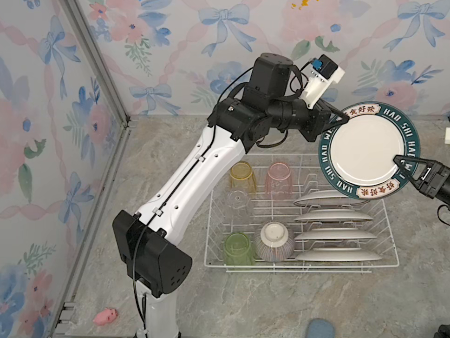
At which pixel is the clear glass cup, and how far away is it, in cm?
(237, 205), 86.4 cm
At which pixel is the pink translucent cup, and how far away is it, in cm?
(277, 187), 95.9 cm
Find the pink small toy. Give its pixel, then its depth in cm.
(106, 313), 81.0 cm
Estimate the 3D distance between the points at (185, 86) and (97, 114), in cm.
29.0
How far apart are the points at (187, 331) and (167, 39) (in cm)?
79.4
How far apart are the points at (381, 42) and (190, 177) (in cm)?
80.0
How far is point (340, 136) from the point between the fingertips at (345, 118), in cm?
3.8
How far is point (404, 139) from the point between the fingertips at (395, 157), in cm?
4.1
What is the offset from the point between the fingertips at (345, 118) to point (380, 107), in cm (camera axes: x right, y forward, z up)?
6.4, -1.5, 2.0
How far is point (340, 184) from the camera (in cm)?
71.4
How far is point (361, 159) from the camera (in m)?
0.71
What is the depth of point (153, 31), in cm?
100.9
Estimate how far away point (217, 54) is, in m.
1.06
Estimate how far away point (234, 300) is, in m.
0.84
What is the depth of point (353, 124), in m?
0.70
